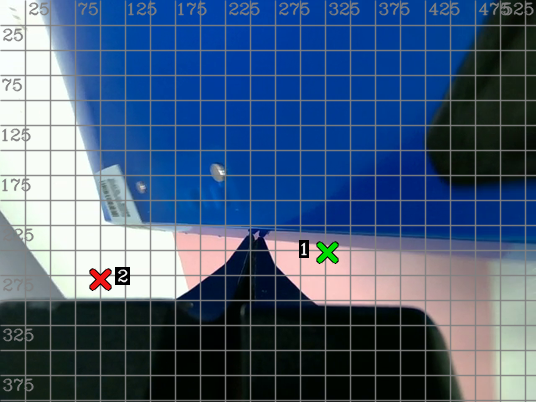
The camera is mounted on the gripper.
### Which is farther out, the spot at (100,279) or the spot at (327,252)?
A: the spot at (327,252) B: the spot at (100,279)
B

